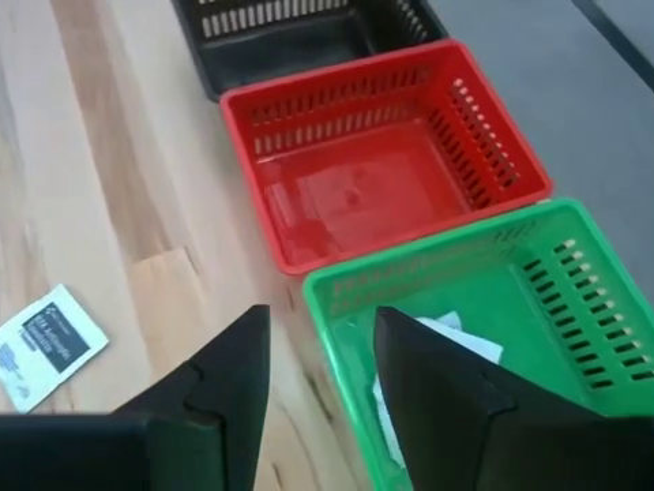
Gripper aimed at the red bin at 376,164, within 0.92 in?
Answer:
No
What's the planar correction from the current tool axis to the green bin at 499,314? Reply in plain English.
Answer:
It's 4.6 in right and 2.8 in down in the gripper's frame.
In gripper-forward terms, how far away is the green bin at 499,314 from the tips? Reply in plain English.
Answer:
The green bin at 499,314: 5.2 in.
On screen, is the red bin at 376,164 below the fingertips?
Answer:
No.
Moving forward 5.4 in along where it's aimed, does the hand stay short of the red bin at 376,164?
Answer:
Yes
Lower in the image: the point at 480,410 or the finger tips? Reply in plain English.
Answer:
The point at 480,410 is lower in the image.
